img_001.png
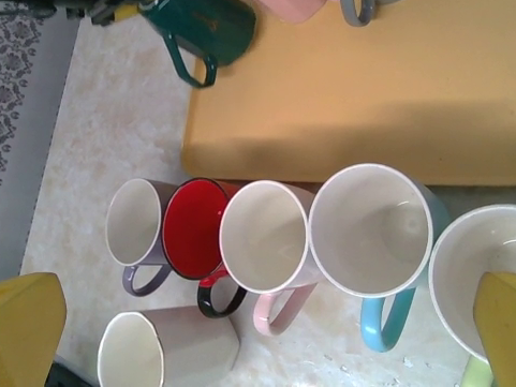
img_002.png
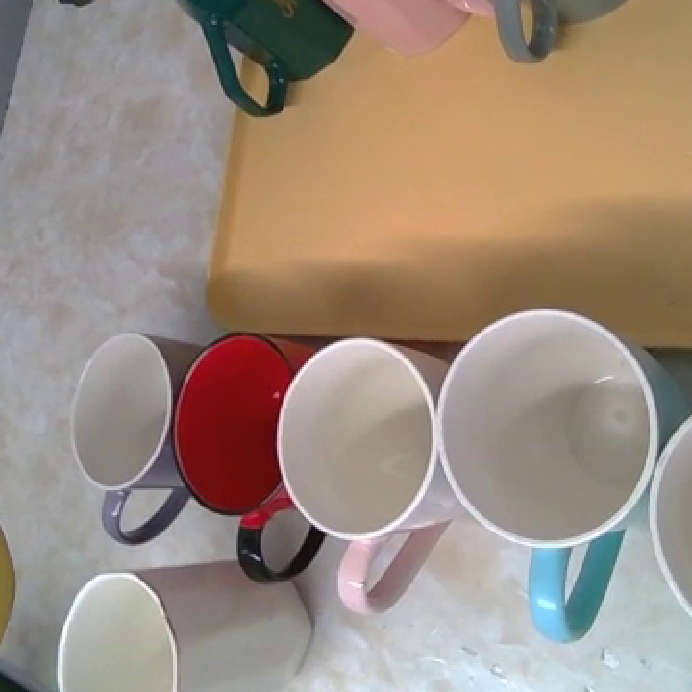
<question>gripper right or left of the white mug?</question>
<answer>right</answer>
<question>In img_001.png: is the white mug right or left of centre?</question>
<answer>left</answer>
